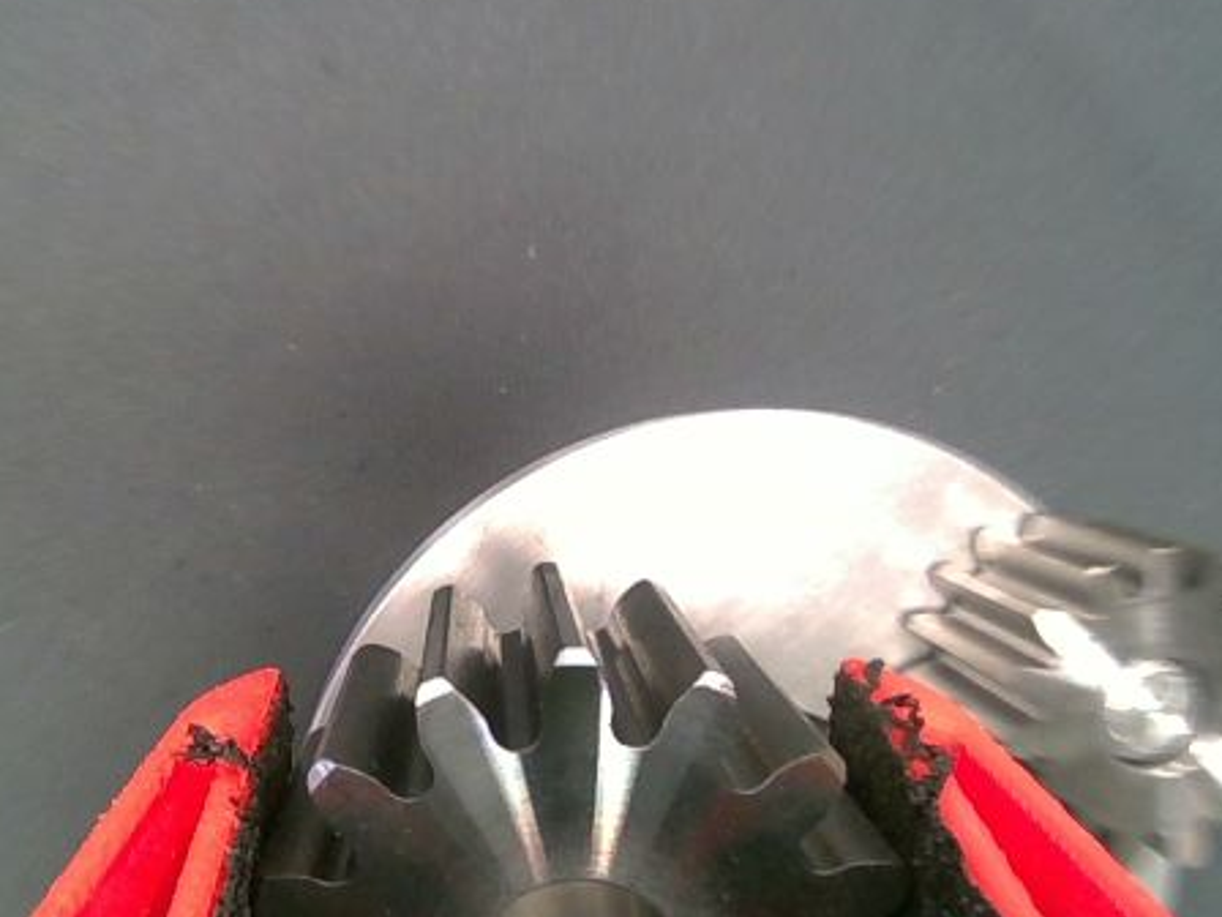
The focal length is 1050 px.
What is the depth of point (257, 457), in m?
0.149
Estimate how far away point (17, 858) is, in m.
0.153
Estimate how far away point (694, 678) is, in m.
0.077
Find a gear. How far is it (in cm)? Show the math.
Location: (574, 861)
Edge pixels: (276, 829), (871, 829)
Apparent size = 871 - 276 = 595 px
True size: about 4.7 cm
Distance from the camera = focal length * true size / apparent size = 1050 * 4.7 / 595 = 8.3 cm
